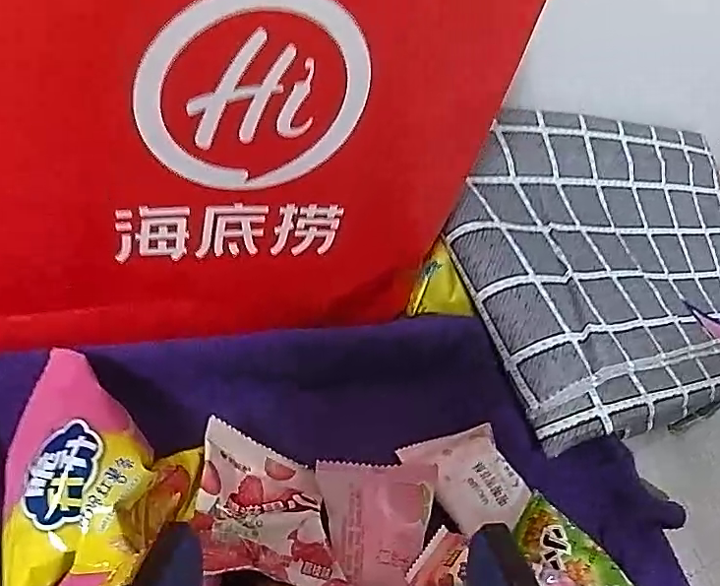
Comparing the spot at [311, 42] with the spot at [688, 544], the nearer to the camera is the spot at [311, 42].
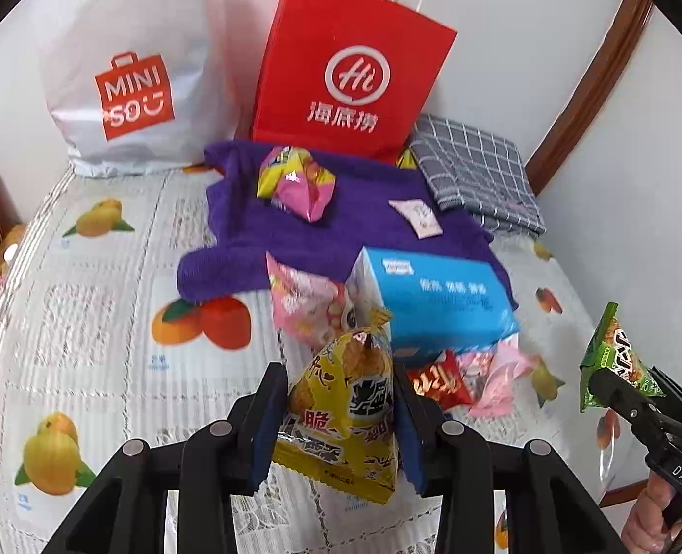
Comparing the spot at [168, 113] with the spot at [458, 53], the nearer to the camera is the spot at [168, 113].
